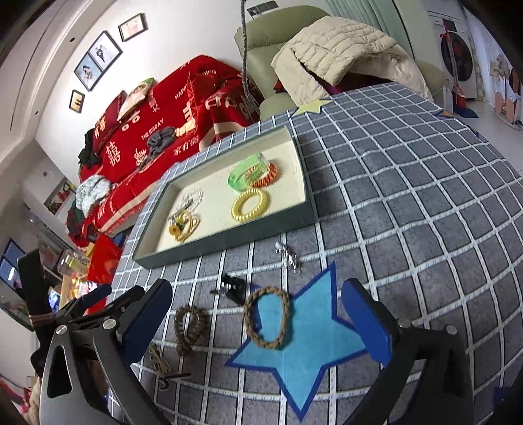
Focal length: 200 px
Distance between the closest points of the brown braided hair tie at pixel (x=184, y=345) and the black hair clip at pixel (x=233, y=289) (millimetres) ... 22 mm
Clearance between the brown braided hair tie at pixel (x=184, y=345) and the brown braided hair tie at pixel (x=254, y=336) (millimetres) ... 48 mm
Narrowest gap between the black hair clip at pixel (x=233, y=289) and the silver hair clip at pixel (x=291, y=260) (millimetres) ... 44 mm
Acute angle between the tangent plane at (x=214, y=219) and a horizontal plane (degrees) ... 1 degree
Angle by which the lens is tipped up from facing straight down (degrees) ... 50 degrees
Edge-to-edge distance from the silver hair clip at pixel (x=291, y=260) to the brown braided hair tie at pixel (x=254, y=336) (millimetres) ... 27 mm
